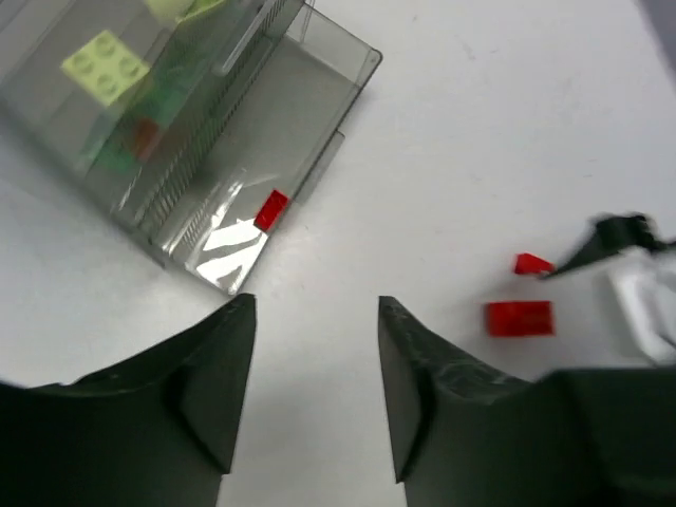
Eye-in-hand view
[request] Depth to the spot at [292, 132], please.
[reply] 37.9 cm
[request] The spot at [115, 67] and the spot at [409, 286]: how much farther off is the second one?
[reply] 16.3 cm
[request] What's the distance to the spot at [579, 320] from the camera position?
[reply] 42.3 cm
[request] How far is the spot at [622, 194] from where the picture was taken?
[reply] 46.4 cm
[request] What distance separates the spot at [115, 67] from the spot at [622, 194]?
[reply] 50.9 cm
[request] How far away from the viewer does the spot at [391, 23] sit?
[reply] 42.4 cm
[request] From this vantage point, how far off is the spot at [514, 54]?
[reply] 45.8 cm
